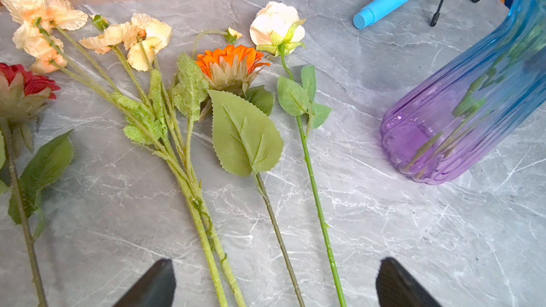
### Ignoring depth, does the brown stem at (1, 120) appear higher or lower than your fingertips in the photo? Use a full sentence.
In the photo, the brown stem at (1, 120) appears higher than the fingertips.

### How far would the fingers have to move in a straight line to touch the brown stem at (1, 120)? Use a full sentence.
Measured from the fingertips, the brown stem at (1, 120) is 309 mm away.

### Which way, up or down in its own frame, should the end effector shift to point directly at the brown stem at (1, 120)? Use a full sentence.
In the gripper frame, the vertical direction toward the brown stem at (1, 120) is down.

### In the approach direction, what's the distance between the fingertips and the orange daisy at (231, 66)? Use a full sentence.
The orange daisy at (231, 66) lies ahead of the gripper tips, along the gripper axis, by 222 mm.

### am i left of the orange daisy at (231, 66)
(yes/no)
No.

